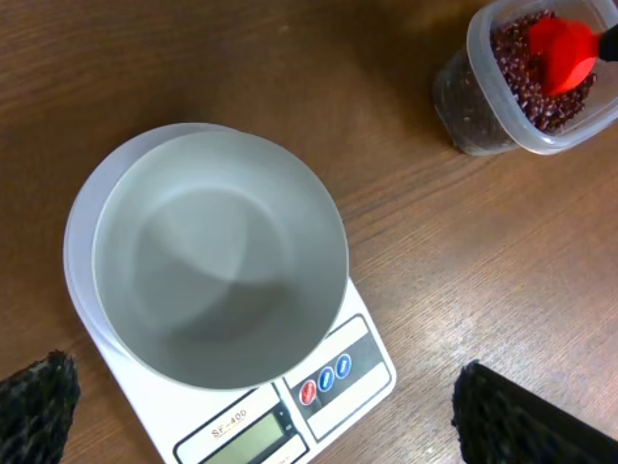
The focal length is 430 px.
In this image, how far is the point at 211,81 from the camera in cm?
29.1

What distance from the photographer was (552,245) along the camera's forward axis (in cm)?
39.8

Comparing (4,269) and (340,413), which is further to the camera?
(340,413)

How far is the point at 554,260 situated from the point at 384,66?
23.0 centimetres

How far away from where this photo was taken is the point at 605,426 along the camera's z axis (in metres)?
0.390

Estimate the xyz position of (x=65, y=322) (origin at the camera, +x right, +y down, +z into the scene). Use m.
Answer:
(-0.140, 0.052, 0.232)

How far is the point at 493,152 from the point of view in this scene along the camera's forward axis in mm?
356

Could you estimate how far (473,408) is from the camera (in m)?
0.092

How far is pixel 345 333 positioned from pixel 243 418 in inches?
3.24

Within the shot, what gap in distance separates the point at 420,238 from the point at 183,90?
20.8 centimetres

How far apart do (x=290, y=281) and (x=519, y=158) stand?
0.892 ft

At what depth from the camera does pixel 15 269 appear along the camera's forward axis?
22.6 centimetres

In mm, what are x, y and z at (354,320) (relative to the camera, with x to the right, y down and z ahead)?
(29, 58, 282)

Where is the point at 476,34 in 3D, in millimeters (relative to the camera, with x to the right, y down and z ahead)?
(114, -135, 300)

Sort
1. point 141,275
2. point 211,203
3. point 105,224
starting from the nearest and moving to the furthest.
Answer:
1. point 105,224
2. point 141,275
3. point 211,203

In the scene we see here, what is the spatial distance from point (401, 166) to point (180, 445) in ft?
0.824

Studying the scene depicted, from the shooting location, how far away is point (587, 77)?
0.380 m

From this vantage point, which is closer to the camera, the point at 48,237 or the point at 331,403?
the point at 48,237

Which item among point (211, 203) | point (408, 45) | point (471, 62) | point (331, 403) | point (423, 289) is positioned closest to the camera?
point (211, 203)

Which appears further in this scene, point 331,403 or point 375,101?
point 375,101

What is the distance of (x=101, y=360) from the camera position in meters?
0.236

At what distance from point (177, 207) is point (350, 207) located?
14.0cm

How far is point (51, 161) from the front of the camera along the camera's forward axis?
0.242 meters
